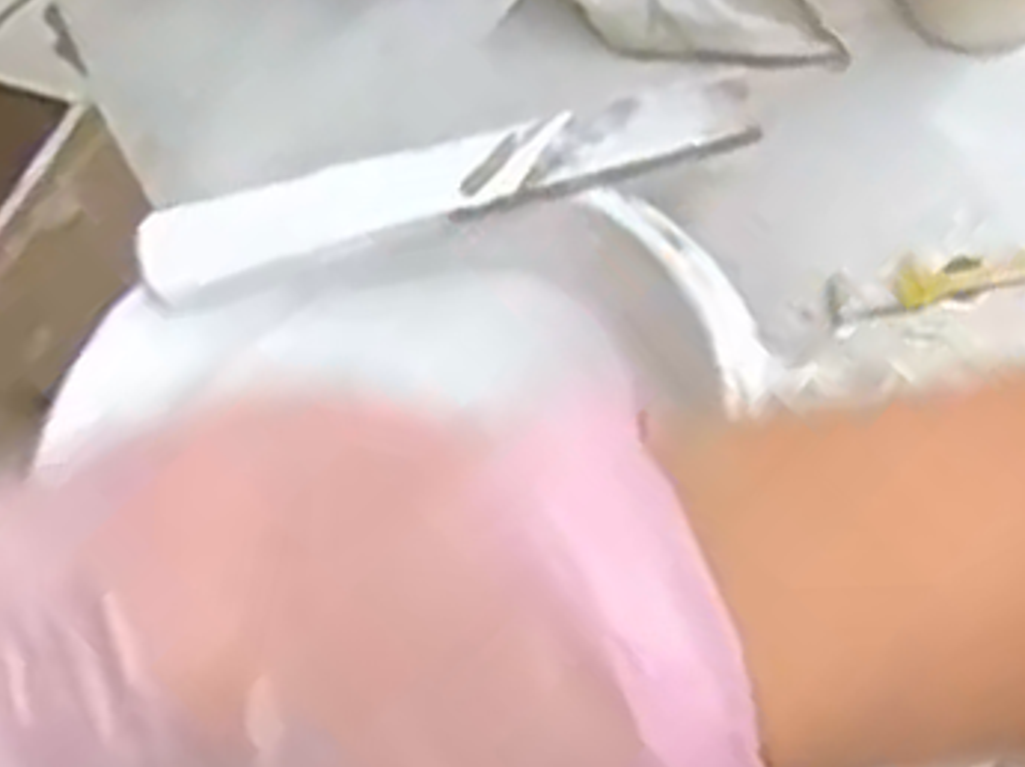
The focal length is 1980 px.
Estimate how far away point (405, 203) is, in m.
0.636
